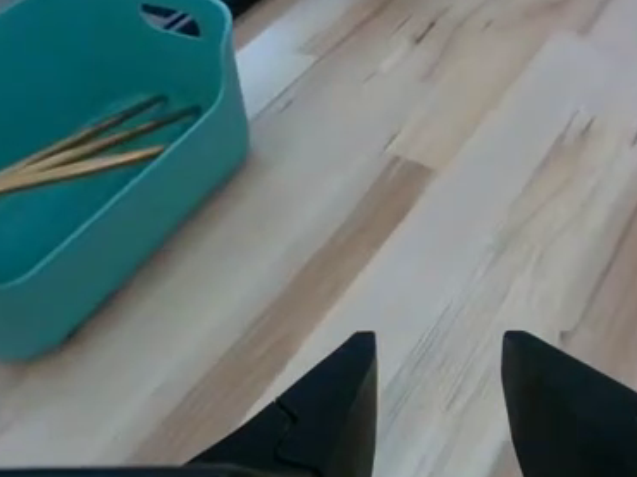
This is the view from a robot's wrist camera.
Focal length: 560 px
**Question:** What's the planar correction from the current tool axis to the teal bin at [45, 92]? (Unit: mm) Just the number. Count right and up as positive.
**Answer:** (-216, 37)

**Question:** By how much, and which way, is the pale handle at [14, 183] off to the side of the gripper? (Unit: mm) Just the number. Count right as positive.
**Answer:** -189

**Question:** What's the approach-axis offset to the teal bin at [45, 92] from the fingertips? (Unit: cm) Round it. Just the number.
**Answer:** 25

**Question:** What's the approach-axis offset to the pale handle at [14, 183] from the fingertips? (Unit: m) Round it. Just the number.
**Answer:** 0.16

